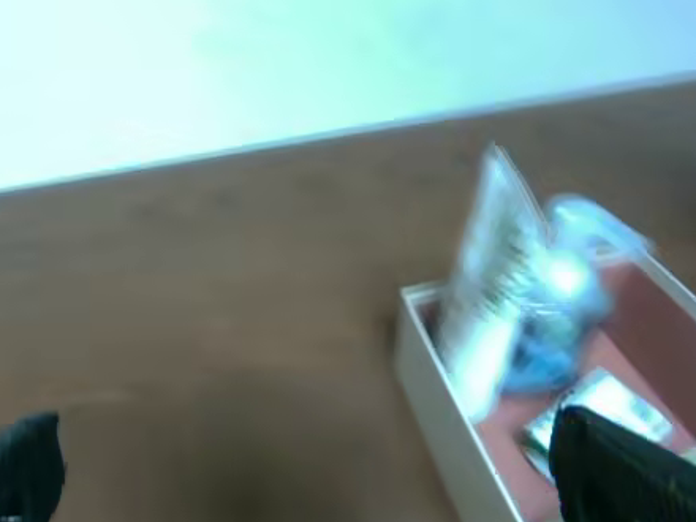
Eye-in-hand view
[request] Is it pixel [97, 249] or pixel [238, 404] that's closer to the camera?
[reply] pixel [238, 404]
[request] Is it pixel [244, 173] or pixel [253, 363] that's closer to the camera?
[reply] pixel [253, 363]
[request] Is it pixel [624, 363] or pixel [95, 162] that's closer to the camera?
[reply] pixel [624, 363]
